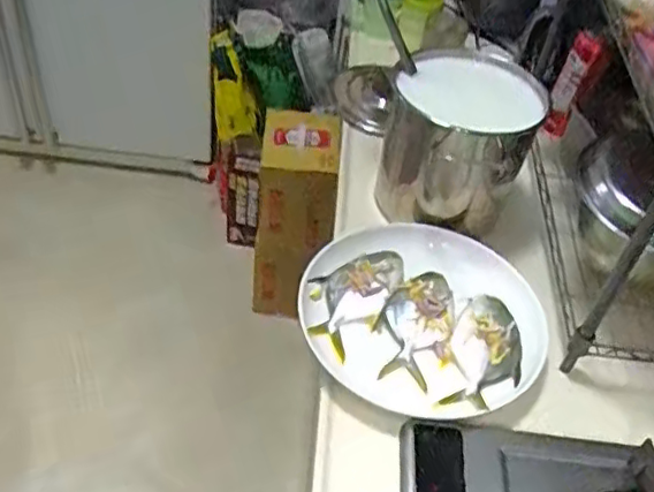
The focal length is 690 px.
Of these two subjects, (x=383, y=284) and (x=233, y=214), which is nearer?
(x=383, y=284)

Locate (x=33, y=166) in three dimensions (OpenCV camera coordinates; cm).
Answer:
(-97.6, -26.4, 230.8)

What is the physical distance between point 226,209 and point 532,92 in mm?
1284

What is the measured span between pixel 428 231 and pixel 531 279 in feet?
0.712

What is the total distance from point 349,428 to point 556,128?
57.3 cm

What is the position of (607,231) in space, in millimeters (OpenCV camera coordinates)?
(341, -18, 851)

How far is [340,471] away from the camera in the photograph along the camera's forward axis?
70.4 centimetres

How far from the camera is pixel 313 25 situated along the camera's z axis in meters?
1.890

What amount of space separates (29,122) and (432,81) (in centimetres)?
150.3

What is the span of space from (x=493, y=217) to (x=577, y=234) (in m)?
0.117

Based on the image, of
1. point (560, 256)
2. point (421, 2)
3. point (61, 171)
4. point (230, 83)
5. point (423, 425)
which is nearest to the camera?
point (423, 425)

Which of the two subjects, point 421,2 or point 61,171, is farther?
point 61,171

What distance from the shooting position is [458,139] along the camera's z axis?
34.78 inches

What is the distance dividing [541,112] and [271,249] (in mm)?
1003

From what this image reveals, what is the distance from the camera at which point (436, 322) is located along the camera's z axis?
82.9cm

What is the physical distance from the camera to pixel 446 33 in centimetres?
132.9

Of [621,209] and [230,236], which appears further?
[230,236]

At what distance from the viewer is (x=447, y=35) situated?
4.361ft

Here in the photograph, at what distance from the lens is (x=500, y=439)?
0.742 metres

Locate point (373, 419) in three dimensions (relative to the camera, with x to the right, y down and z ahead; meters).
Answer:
(0.051, 0.189, 0.750)

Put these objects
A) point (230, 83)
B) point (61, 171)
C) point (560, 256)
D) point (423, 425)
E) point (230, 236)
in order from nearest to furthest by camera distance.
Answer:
point (423, 425), point (560, 256), point (230, 83), point (230, 236), point (61, 171)

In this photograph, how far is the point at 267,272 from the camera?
1854mm

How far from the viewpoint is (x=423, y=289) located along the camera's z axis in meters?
0.856
